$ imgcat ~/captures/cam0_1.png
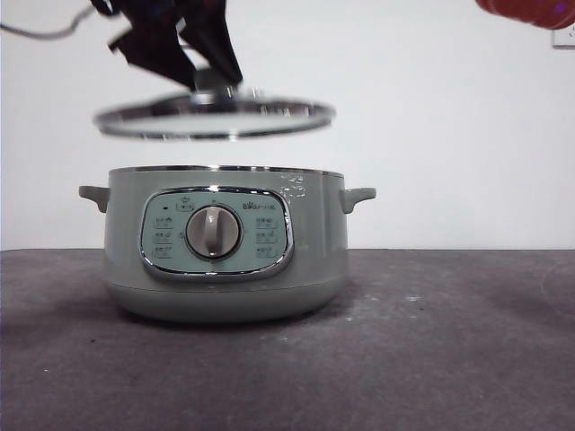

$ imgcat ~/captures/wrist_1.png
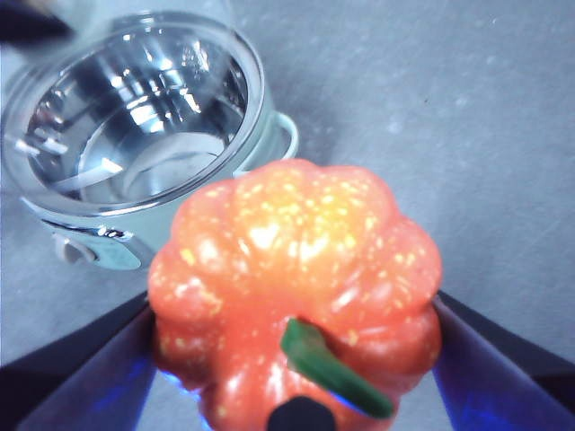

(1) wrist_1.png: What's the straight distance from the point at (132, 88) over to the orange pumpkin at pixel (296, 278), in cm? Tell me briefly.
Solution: approx 43 centimeters
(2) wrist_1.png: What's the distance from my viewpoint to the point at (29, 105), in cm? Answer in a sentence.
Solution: It's 39 centimeters away.
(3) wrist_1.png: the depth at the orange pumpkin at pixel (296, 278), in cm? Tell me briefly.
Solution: Roughly 9 centimeters from the viewpoint.
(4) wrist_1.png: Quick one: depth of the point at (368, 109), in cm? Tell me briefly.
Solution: 50 centimeters.
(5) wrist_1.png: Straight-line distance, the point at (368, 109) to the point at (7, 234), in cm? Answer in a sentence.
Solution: That's roughly 45 centimeters.
